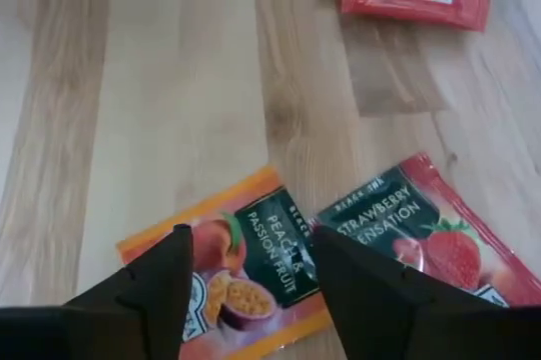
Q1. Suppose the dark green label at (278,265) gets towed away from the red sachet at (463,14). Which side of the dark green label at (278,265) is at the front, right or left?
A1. left

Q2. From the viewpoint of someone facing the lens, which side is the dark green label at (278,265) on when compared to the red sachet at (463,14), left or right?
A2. right

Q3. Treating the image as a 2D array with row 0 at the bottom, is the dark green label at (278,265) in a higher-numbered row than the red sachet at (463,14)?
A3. no

